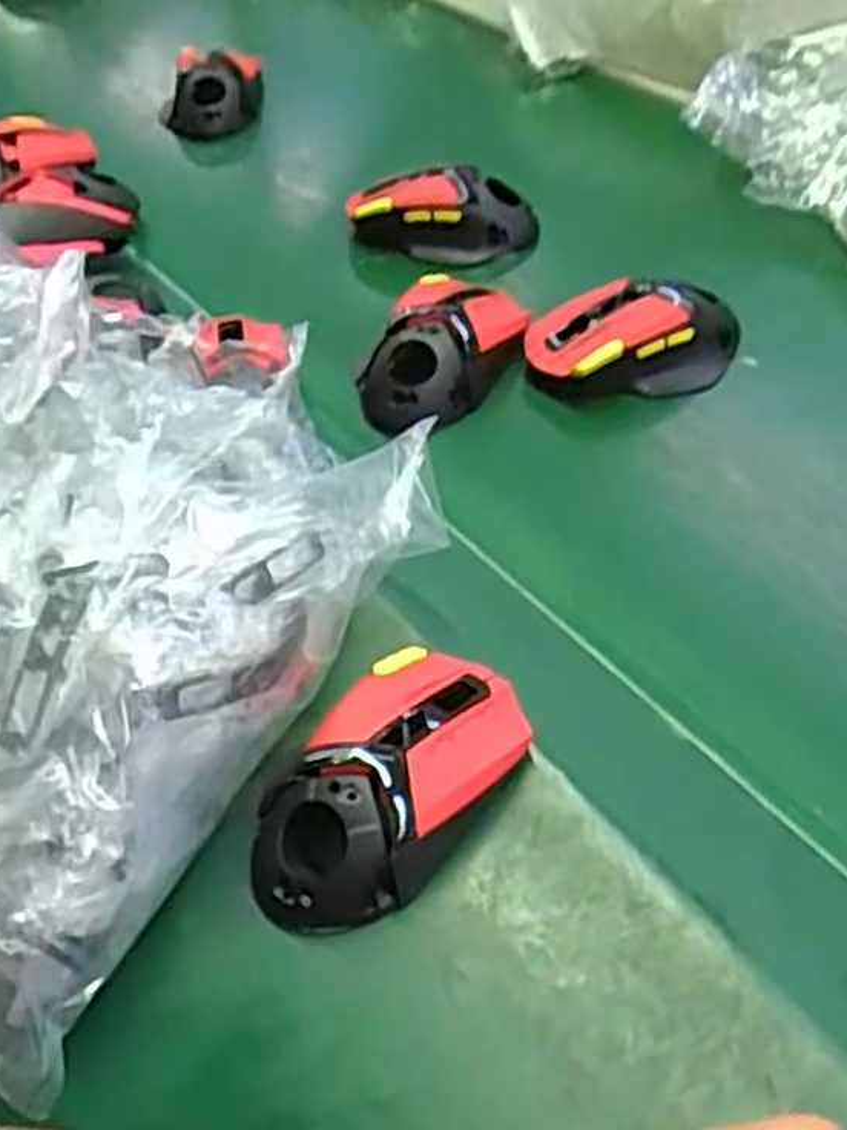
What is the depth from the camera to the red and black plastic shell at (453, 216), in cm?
69.9
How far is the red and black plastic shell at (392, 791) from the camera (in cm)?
41.8
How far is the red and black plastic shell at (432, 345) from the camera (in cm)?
60.0
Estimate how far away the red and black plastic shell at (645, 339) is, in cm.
59.2
